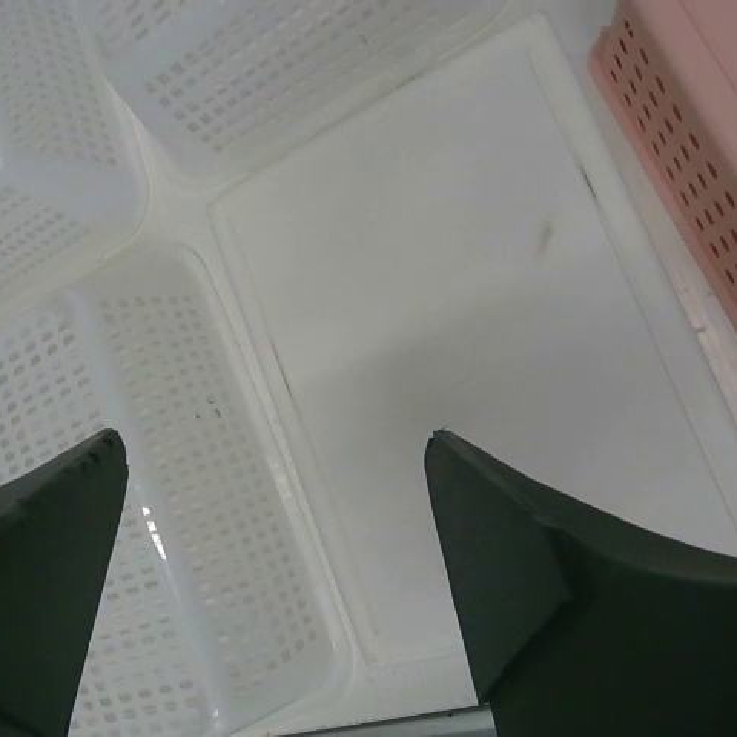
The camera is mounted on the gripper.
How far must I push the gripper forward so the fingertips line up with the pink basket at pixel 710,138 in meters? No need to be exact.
0.15 metres

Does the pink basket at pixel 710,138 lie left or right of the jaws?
Right

